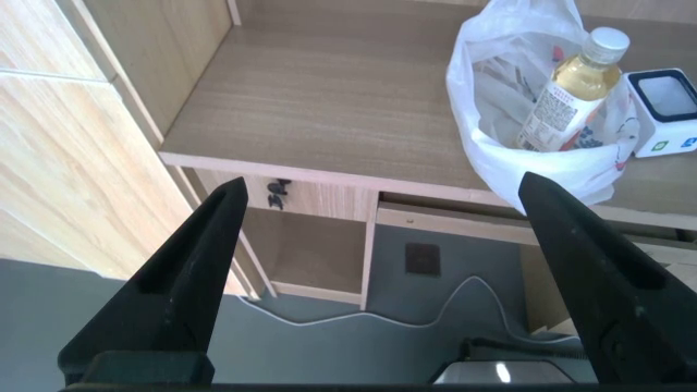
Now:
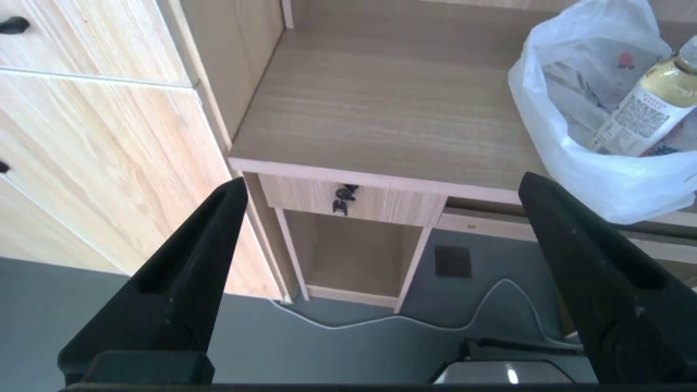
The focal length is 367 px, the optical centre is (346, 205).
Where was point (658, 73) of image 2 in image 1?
[567, 67]
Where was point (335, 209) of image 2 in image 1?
[271, 204]
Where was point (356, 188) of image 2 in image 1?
[288, 183]
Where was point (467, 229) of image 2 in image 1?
[407, 224]
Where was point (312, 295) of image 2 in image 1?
[279, 292]
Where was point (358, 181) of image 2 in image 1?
[289, 175]
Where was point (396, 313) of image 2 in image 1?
[363, 309]
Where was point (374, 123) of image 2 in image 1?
[307, 118]
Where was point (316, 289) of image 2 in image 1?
[282, 285]
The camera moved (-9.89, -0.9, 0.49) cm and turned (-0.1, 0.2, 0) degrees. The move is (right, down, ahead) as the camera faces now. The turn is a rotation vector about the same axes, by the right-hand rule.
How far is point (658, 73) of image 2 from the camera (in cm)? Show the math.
In image 1: (567, 67)
Lens distortion: small
Corrected for the turn = (567, 67) rotated by (0.1, -0.2, 0) degrees = (565, 67)
Disparity in x = 565 − 658 = -93 px
Pixels from centre = 565 − 346 = 219 px
Depth = (focal length × move right − pixels from centre × move ahead) / disparity = (367 × (-9.89) − 219 × 0.49) / (-93) = (-3629.63 − 107.31) / (-93) = -3736.94 / (-93) = 40.2 cm
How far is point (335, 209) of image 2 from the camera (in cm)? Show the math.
In image 1: (271, 204)
Lens distortion: small
Corrected for the turn = (271, 204) rotated by (0.1, -0.2, 0) degrees = (270, 203)
Disparity in x = 270 − 335 = -65 px
Pixels from centre = 270 − 346 = -76 px
Depth = (focal length × move right − pixels from centre × move ahead) / disparity = (367 × (-9.89) − (-76) × 0.49) / (-65) = (-3629.63 − (-37.24)) / (-65) = -3592.39 / (-65) = 55.3 cm
